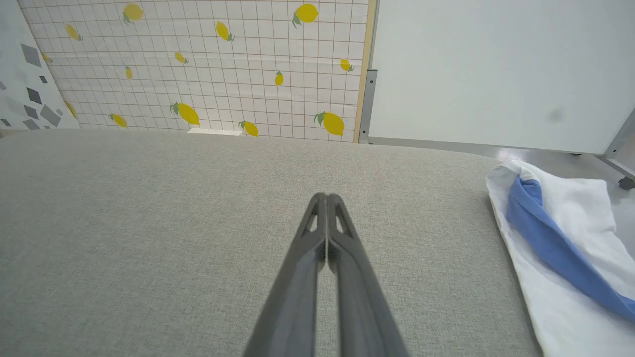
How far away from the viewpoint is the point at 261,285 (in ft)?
0.693

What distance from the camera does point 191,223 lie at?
264 mm

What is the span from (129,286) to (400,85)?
1.044m

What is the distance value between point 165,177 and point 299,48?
2.177 ft

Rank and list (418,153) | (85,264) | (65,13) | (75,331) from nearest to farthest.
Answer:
1. (75,331)
2. (85,264)
3. (418,153)
4. (65,13)

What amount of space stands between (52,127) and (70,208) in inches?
52.52

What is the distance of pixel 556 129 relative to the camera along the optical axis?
40.31 inches

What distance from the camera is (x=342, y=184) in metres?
0.334

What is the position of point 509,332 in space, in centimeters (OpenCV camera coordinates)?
(16.0, 12.9, 19.6)

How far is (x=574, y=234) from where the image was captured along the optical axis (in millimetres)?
244

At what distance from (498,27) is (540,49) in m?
0.193

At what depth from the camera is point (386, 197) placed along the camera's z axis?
31.6 centimetres

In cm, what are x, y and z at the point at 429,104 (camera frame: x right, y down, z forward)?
(47.4, -30.9, 102.5)

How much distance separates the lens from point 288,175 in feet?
1.137

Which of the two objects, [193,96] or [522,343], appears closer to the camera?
[522,343]

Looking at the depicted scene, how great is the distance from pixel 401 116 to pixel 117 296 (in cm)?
108.1

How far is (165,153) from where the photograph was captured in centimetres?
39.2

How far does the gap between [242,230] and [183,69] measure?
0.891 metres

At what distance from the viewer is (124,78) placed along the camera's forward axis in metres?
0.939

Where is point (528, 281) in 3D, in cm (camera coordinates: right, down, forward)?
(21.0, 10.2, 23.5)

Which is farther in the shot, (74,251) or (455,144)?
(455,144)

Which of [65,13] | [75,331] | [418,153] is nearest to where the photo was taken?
[75,331]

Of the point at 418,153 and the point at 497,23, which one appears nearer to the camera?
the point at 418,153
